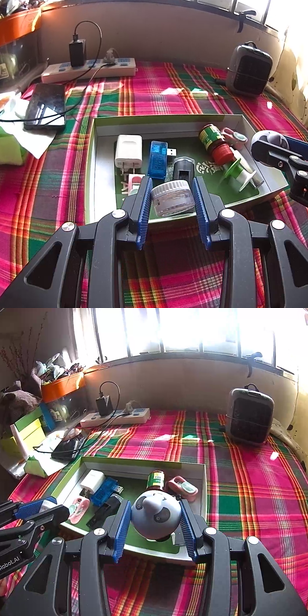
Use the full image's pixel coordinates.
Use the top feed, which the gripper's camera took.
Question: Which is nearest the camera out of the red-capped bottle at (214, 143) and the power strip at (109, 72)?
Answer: red-capped bottle

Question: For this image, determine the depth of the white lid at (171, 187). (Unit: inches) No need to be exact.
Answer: 4

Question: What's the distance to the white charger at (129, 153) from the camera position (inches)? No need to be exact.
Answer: 8

